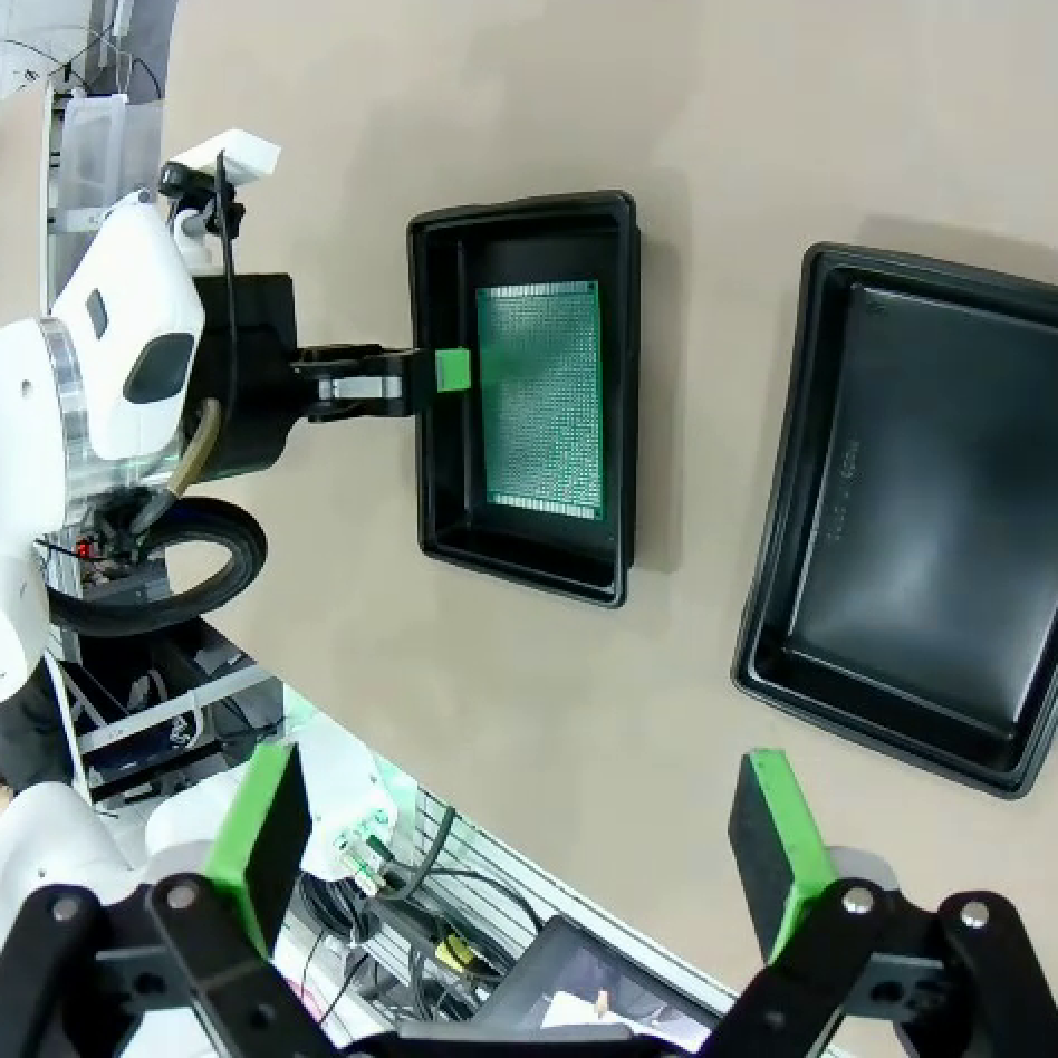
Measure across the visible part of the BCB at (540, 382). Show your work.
Actual size ~ 11.9 cm
Endpoints: (537, 284), (546, 512)
Size in pixels = sqrt((546 - 537)**2 + (512 - 284)**2) = 228 px
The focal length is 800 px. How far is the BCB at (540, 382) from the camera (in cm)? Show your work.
Depth = focal length * actual size / size in pixels = 800 * 11.9 / 228 = 41.8 cm
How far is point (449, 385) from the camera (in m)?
0.41
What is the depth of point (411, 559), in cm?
51.2
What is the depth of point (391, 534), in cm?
51.8
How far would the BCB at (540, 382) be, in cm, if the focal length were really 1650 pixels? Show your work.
Depth = focal length * actual size / size in pixels = 1650 * 11.9 / 228 = 86.1 cm
